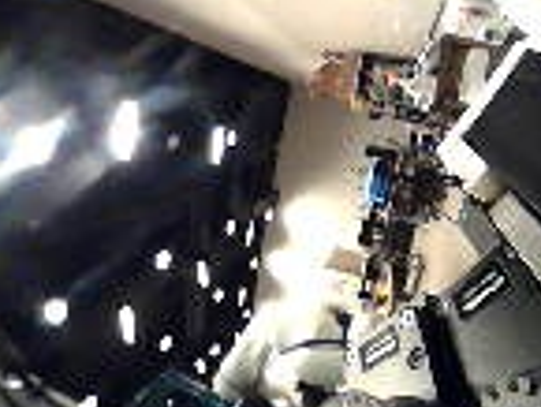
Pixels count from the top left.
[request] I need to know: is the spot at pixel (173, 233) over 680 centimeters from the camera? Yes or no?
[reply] No.
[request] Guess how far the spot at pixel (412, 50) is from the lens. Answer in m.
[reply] 1.68 meters.
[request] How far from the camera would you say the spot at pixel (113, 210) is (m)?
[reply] 3.45 meters.
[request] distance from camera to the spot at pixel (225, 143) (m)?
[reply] 4.81 meters.
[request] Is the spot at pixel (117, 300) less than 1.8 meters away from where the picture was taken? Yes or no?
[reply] No.
